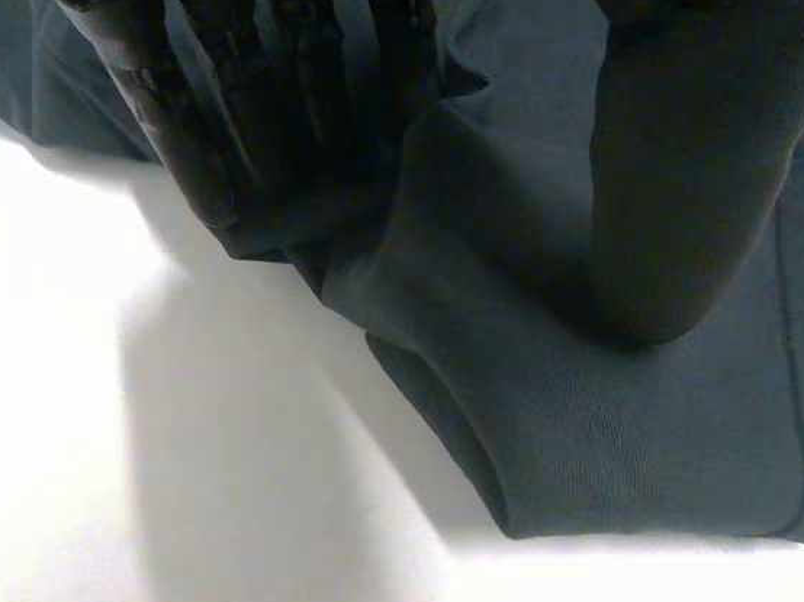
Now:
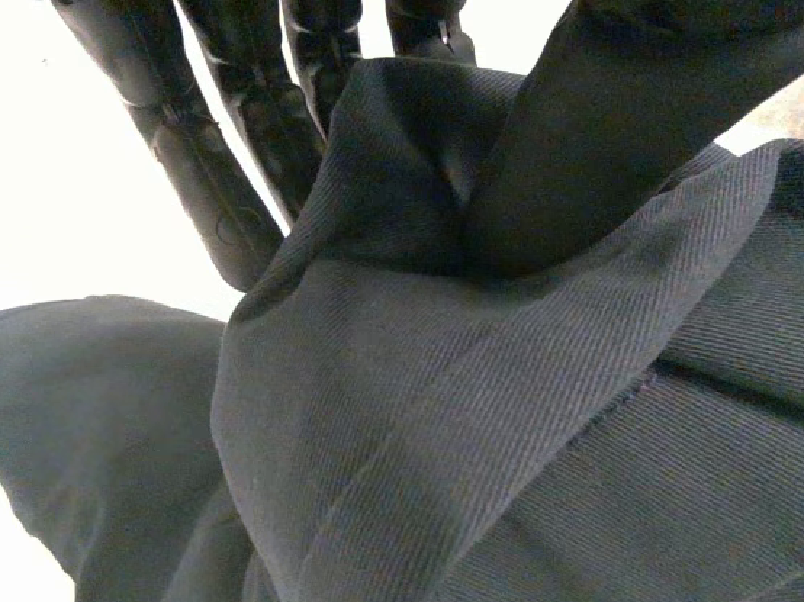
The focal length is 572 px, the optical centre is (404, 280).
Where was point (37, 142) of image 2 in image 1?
out of view
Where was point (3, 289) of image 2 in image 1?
out of view
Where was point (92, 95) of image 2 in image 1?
out of view
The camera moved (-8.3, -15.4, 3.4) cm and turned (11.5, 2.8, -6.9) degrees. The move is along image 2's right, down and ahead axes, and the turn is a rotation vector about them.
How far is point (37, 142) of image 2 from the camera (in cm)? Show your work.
Match in image 1: out of view, so can't triangulate
Depth by eye ≈ 57.8 cm
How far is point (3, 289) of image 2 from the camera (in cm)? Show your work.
Match in image 1: out of view, so can't triangulate
Depth by eye ≈ 39.6 cm
